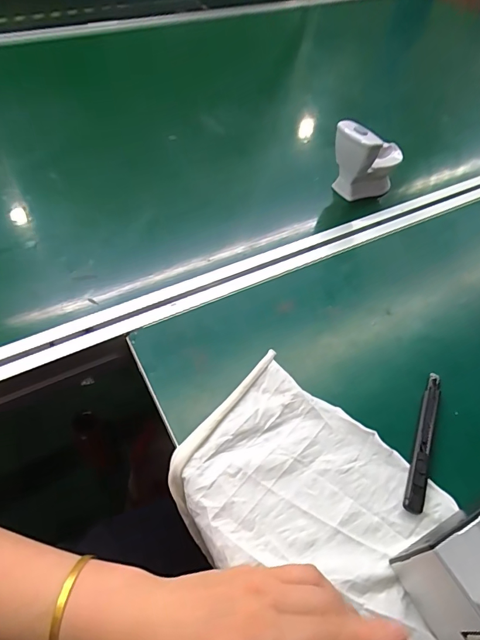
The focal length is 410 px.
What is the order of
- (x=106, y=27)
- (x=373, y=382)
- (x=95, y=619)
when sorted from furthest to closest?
(x=373, y=382)
(x=106, y=27)
(x=95, y=619)

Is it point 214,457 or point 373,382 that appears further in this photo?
point 373,382

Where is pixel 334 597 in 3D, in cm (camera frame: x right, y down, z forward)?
(5.8, 17.0, 24.9)

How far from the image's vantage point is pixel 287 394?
0.386 meters

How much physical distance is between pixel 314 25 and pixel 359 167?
92.8 cm

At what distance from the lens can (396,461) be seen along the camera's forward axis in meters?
0.358

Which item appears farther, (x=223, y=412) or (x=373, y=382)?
(x=373, y=382)

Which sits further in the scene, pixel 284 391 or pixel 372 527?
pixel 284 391

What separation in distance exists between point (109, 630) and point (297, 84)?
145.1cm

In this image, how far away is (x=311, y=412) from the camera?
37.7 centimetres

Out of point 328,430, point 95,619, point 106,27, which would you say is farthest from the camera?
point 106,27

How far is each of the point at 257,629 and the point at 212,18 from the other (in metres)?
1.272

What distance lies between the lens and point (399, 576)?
303 millimetres

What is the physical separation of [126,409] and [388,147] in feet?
2.276

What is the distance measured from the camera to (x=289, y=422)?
37.4 centimetres

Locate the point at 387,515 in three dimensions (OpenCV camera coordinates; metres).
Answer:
(0.120, 0.159, 0.331)

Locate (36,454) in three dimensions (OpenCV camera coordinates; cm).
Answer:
(-42.2, 27.9, 84.3)

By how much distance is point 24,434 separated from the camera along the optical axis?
0.823 m

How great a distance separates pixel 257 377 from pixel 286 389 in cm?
3.0

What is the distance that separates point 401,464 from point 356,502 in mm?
56

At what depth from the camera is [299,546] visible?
31.4 cm

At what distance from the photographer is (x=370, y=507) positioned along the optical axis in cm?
33.5

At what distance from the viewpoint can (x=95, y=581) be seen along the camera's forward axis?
263 mm
